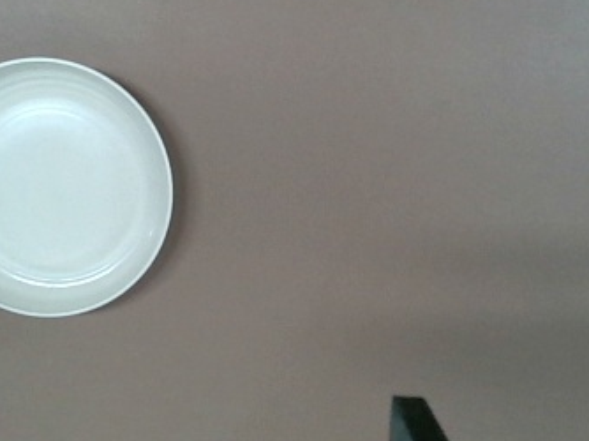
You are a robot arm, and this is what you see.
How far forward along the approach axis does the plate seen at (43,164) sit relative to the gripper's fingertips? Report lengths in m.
0.374 m.
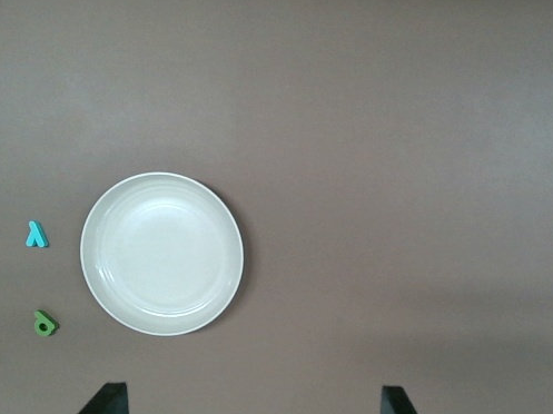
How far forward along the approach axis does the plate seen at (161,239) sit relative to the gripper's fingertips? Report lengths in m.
0.374 m.
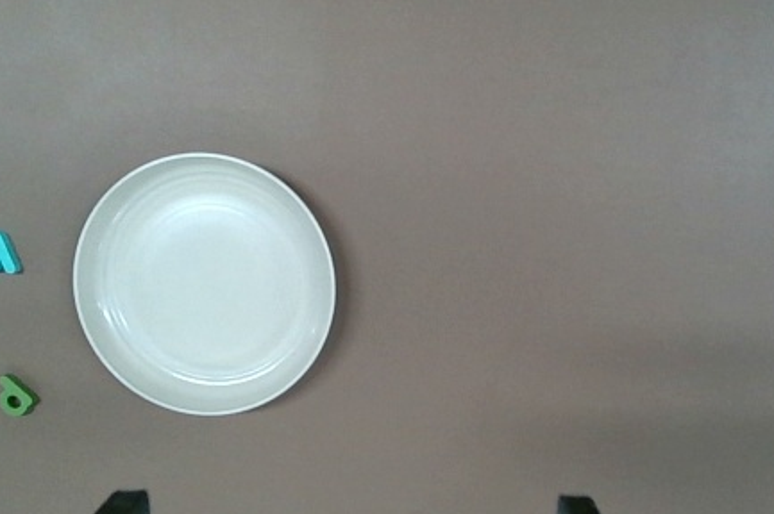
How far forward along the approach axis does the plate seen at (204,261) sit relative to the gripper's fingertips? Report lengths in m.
0.374 m.
